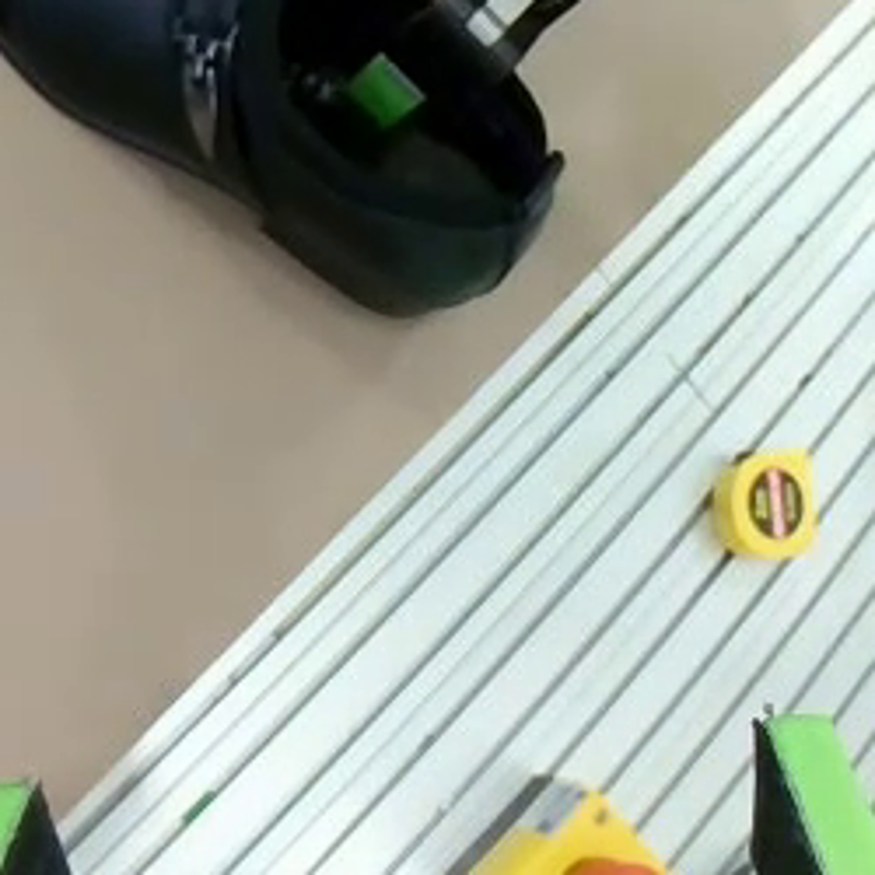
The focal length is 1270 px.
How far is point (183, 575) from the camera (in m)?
0.433
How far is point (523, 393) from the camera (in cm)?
65.0
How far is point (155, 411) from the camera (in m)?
0.438
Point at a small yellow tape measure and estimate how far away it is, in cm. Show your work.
Location: (761, 502)
Endpoints: (763, 453), (763, 558)
Size in the image = 558 - 453 = 105 px
Physical size ≈ 5.7 cm
Distance = focal length · physical size / size in the image = 1270 · 5.7 / 105 = 68.9 cm
